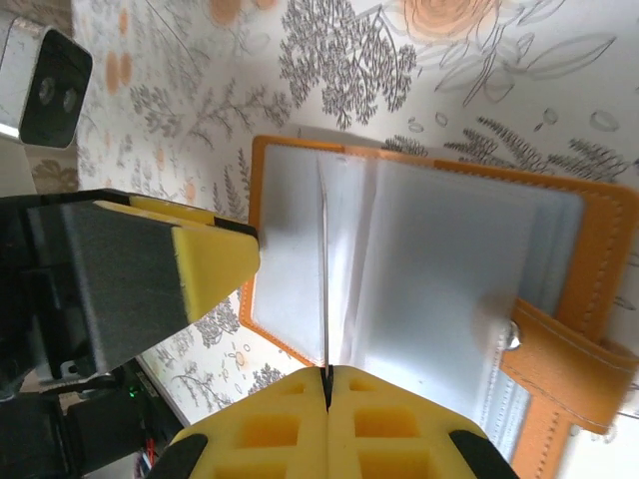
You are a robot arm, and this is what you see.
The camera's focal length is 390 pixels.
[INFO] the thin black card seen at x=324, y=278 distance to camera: 6.7 in.
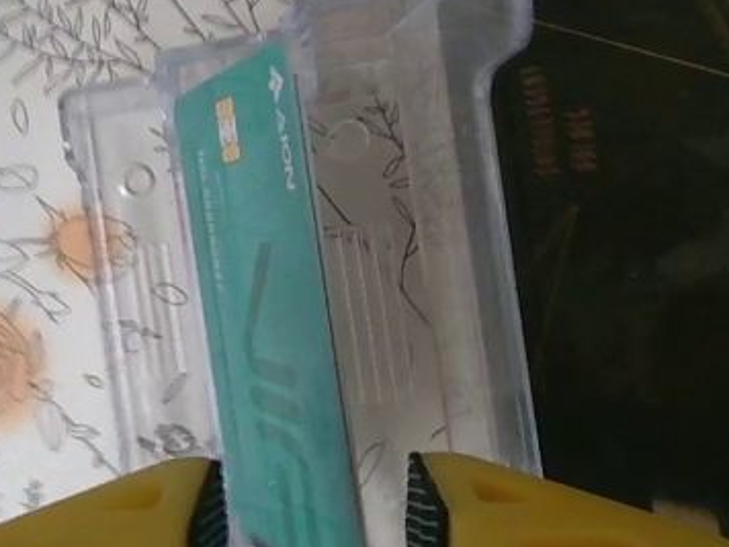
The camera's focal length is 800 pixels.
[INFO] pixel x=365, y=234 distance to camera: 7.3 in.
